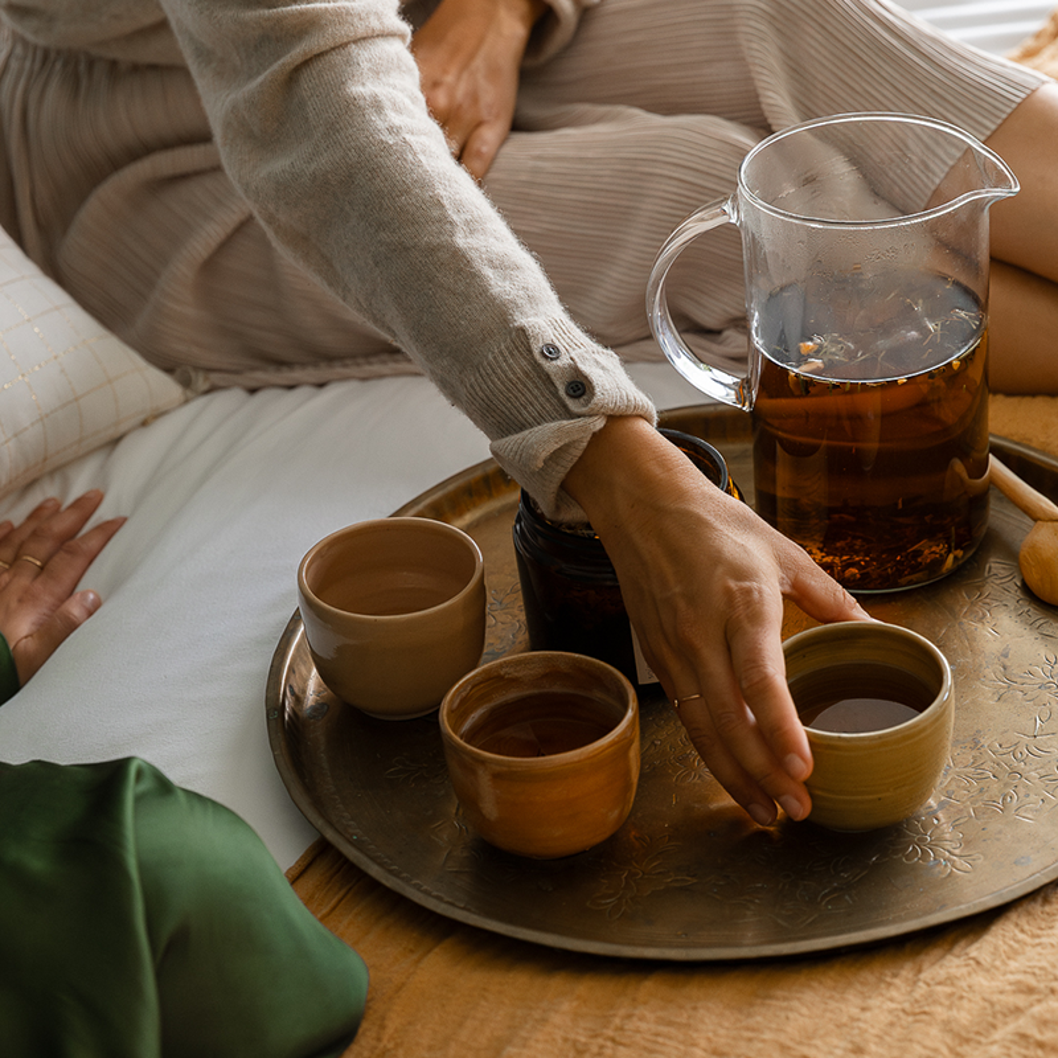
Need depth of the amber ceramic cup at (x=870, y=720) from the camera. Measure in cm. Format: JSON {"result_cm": 78.1}
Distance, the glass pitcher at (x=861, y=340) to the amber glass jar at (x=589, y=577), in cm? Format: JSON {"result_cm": 17.2}
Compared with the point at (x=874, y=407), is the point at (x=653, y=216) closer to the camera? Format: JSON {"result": false}
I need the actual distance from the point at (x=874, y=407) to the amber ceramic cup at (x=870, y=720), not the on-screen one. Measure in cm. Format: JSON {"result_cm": 15.7}
